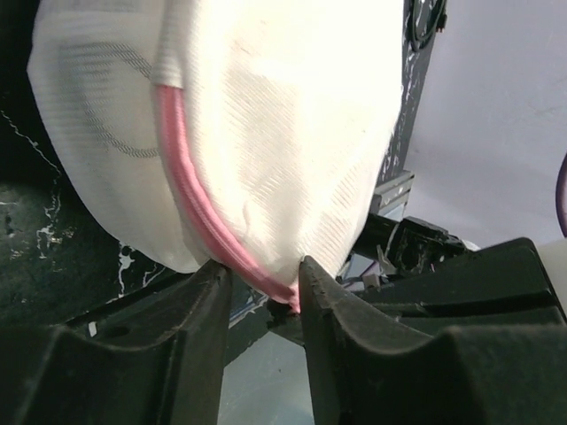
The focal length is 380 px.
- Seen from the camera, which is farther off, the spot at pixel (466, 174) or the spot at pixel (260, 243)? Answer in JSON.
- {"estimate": "spot at pixel (466, 174)"}
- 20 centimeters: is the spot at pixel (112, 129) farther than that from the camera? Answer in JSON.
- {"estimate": false}
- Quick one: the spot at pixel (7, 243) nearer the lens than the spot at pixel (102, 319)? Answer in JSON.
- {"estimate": true}
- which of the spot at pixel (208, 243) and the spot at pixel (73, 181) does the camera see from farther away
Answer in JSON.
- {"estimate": "spot at pixel (73, 181)"}
